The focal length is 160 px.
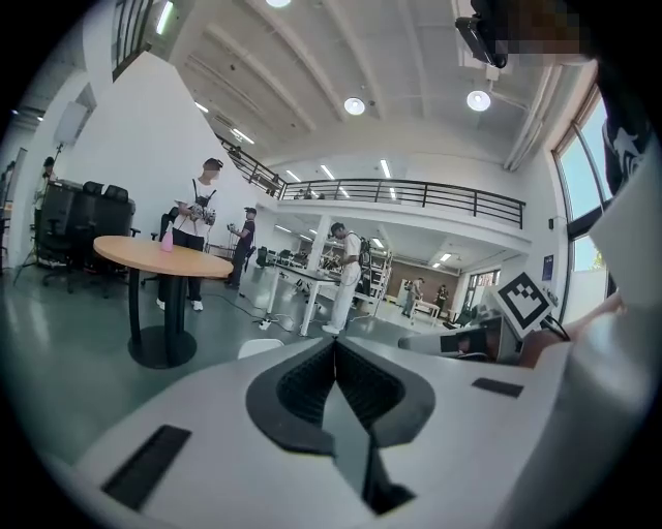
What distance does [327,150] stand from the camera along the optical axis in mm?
5022

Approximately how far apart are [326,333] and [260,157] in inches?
340.38

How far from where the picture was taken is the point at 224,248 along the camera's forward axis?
9.453 ft

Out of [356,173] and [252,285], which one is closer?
[252,285]

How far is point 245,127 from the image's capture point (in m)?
4.901

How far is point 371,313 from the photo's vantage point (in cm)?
381.9

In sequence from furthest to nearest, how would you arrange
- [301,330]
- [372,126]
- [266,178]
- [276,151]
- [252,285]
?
[276,151], [266,178], [372,126], [252,285], [301,330]

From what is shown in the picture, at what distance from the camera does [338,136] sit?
15.310 ft

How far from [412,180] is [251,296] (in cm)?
462.8

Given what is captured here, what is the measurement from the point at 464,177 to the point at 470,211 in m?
0.995

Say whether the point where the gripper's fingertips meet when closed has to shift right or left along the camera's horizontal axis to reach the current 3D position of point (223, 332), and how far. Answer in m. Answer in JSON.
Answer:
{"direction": "left", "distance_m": 1.074}

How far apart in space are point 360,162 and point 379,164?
2.457 ft

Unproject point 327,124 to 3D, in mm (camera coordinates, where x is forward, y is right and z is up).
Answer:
(4684, -151, 5182)

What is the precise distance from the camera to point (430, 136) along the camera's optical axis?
10.938 ft

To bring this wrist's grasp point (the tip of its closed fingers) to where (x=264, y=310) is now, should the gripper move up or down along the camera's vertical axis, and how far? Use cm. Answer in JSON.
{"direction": "down", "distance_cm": 65.2}

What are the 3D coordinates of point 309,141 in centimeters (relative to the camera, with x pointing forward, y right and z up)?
(522.1, -85.5, 484.2)

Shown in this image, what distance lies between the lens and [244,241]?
272.4 cm

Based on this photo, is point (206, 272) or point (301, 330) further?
point (301, 330)

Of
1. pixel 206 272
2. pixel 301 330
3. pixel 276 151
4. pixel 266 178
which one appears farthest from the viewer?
pixel 276 151

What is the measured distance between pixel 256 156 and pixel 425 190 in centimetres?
775.6

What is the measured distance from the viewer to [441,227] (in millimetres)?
2937

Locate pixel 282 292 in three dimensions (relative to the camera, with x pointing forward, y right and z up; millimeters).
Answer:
(3396, -1094, -676)

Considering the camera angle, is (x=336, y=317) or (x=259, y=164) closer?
(x=336, y=317)

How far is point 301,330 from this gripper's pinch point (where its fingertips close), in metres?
1.868

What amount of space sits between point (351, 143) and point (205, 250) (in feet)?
17.648

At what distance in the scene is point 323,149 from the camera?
509.1cm

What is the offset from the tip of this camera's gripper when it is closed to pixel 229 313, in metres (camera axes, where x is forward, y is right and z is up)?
(1.576, -1.276, -0.576)
